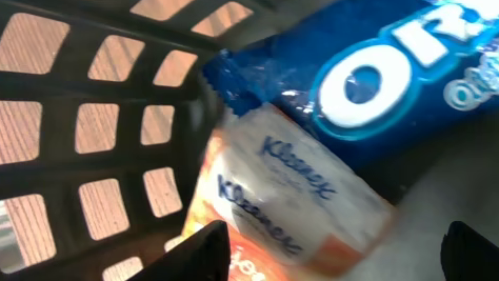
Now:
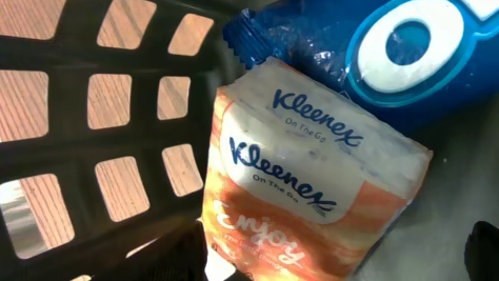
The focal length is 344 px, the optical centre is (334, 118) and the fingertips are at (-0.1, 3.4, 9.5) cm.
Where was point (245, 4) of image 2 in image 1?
[226, 43]
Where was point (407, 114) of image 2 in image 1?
[364, 147]
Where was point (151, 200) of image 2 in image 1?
[130, 220]
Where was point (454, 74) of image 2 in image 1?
[402, 113]
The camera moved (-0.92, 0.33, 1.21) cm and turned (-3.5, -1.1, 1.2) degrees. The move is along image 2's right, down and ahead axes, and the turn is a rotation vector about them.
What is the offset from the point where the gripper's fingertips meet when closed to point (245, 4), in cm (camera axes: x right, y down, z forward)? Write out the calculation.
Same point in image 1: (226, 43)
Lens distortion: small
Corrected for the turn = (226, 43) rotated by (3.5, 1.1, -1.2) degrees = (230, 23)
Shift in y = 23 - 4 = 19 px
Pixels from centre = 23 - 118 = -95 px
Depth = (focal length × move down - pixels from centre × move ahead) / shift = (344 × 0.33 - (-95) × 1.21) / 19 = (113.52 - (-114.95)) / 19 = 228.47 / 19 = 12.0 cm
Right of the camera = (x - centre x) × depth / focal length = (245 - 334) × 12.0 / 344 = -3.1 cm
Down from the camera = (y - centre y) × depth / focal length = (4 - 118) × 12.0 / 344 = -4.0 cm
Offset = (right, down, depth) - fingertips = (-3.1, -4.0, 12.0) - (-0.1, 3.4, 9.5) = (-3.0, -7.4, 2.5) cm
Is that point where the fingertips would close? no
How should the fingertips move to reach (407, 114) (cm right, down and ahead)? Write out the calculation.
Same point in image 1: (364, 147)
Lens distortion: small
Corrected for the turn = (364, 147) rotated by (3.5, 1.1, -1.2) degrees = (371, 125)
Shift in x = 371 - 407 = -36 px
Pixels from centre = 371 - 334 = 37 px
Depth = (focal length × move right - pixels from centre × move ahead) / shift = (344 × (-0.92) - 37 × 1.21) / (-36) = (-316.48 - 44.77) / (-36) = -361.25 / (-36) = 10.0 cm
Right of the camera = (x - centre x) × depth / focal length = (407 - 334) × 10.0 / 344 = 2.1 cm
Down from the camera = (y - centre y) × depth / focal length = (114 - 118) × 10.0 / 344 = -0.1 cm
Offset = (right, down, depth) - fingertips = (2.1, -0.1, 10.0) - (-0.1, 3.4, 9.5) = (2.2, -3.5, 0.5) cm
Is that point where the fingertips would close? no
